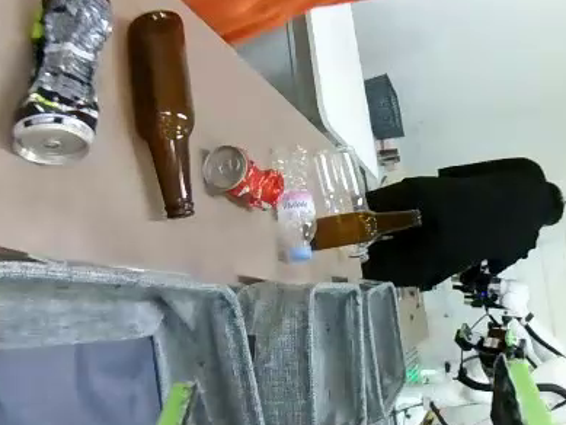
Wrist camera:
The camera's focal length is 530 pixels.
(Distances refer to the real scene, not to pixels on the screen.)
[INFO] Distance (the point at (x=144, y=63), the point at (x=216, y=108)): 19cm
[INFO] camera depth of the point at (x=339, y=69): 158cm
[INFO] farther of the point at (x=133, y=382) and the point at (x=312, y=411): the point at (x=312, y=411)
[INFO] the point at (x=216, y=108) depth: 64cm
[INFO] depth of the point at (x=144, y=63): 46cm
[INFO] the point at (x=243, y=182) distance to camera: 59cm
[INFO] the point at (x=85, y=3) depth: 34cm
